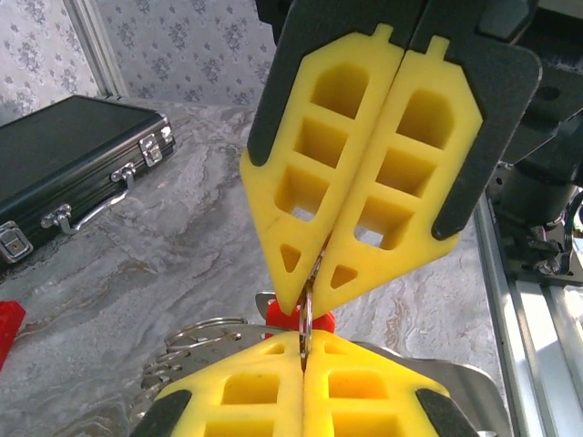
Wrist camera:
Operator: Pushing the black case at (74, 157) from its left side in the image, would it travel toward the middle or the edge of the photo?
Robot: The middle.
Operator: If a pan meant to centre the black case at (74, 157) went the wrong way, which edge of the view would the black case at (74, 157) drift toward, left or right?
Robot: Left.
